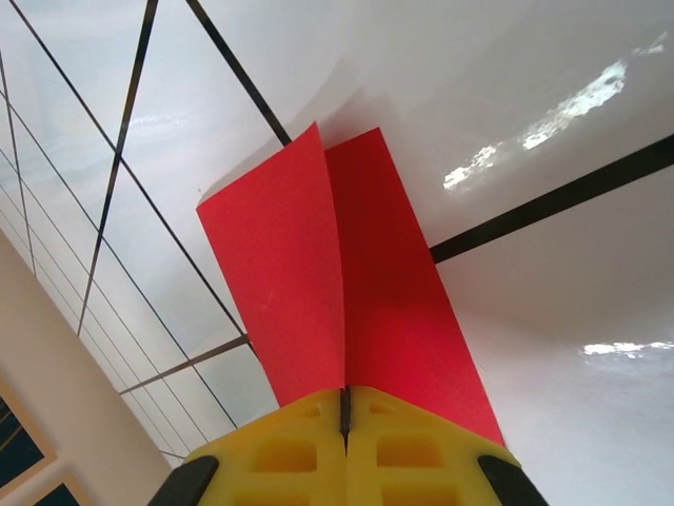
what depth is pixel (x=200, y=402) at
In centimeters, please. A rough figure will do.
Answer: 30 cm.
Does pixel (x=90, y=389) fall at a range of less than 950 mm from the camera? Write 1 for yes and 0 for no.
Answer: 1
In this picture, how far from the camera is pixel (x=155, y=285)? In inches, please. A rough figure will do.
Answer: 9 in.
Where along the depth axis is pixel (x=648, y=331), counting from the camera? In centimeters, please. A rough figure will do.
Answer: 7 cm.
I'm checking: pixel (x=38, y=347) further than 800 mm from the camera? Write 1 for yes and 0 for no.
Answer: 0
